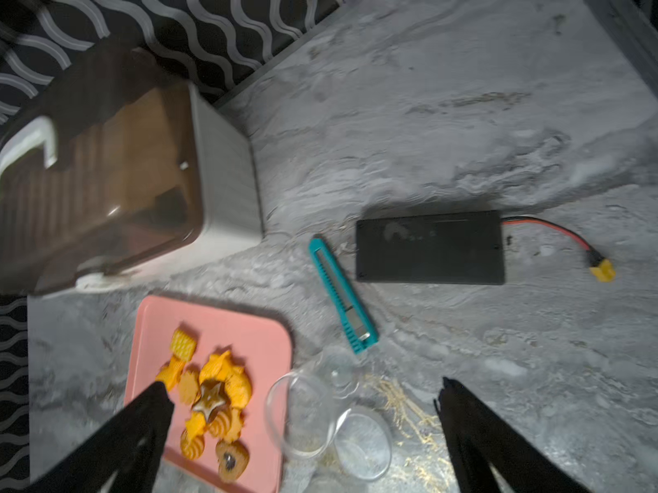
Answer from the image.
Relative to the camera, the pink tray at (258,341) sits at a depth of 38.8 centimeters.
Relative to the jaws, the side-to-side position of the pink tray is 7.2 centimeters left.
